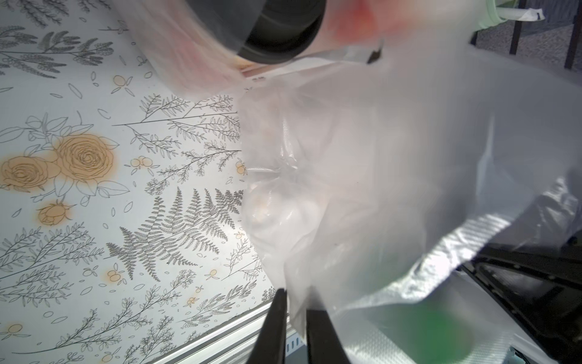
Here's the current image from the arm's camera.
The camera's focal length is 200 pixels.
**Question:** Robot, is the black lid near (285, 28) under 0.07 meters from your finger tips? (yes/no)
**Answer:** No.

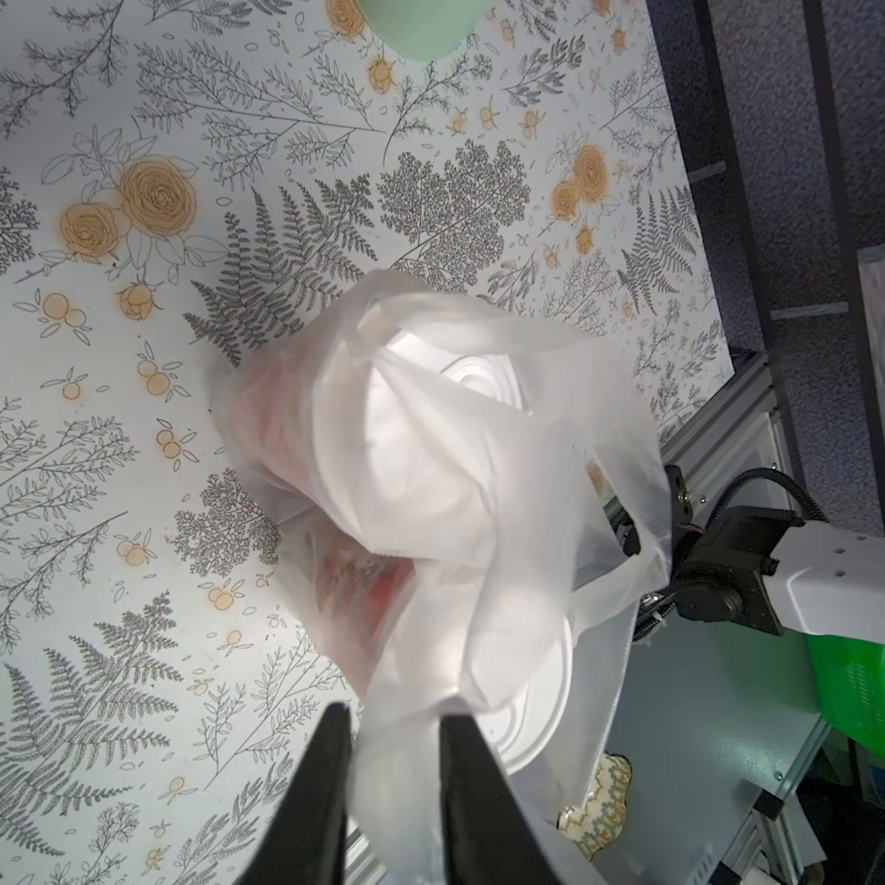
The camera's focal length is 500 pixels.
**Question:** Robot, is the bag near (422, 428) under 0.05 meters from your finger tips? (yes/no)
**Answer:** No.

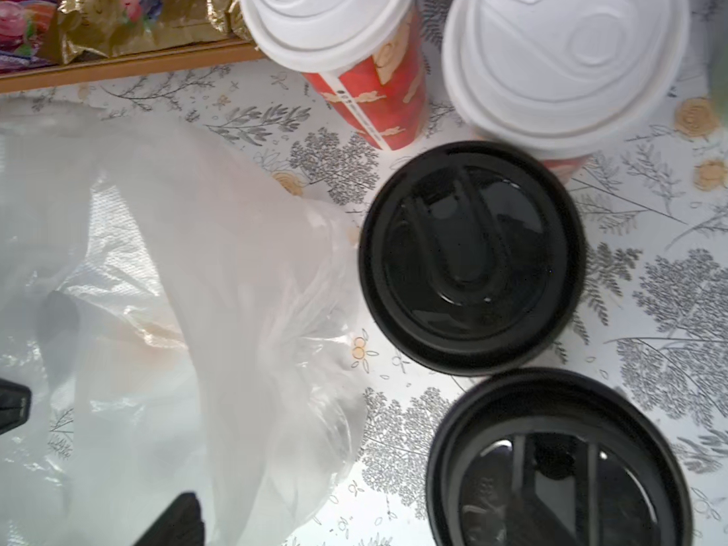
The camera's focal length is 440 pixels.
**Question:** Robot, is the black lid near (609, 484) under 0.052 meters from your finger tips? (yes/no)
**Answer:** No.

